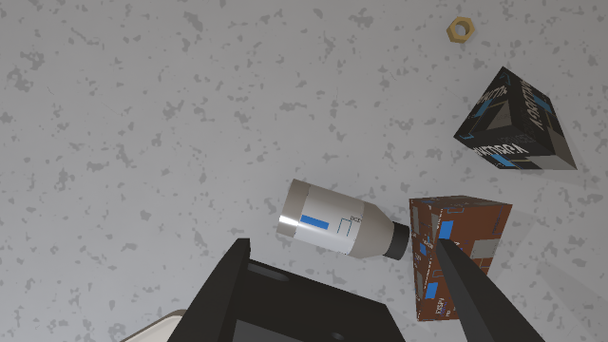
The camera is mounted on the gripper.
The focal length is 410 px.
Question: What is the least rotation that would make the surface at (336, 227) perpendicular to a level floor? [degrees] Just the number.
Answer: 86

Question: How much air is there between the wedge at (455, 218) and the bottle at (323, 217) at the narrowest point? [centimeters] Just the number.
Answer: 0.7

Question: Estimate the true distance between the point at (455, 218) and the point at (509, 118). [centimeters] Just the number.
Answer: 7.5

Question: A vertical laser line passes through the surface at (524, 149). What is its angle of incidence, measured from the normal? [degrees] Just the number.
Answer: 90

